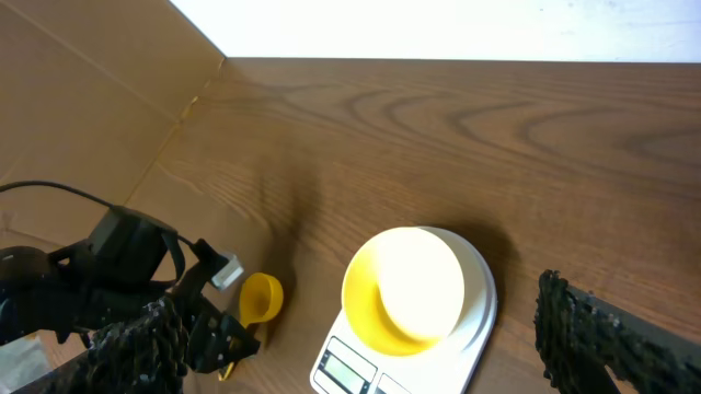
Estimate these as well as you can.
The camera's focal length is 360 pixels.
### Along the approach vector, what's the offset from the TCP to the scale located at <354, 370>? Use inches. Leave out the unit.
8

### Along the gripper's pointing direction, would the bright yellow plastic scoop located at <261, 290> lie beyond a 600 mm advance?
no

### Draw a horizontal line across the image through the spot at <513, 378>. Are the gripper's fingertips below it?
no

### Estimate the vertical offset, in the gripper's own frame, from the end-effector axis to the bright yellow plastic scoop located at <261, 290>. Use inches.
10 down

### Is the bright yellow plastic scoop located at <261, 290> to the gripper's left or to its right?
left

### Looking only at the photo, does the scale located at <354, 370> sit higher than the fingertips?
no

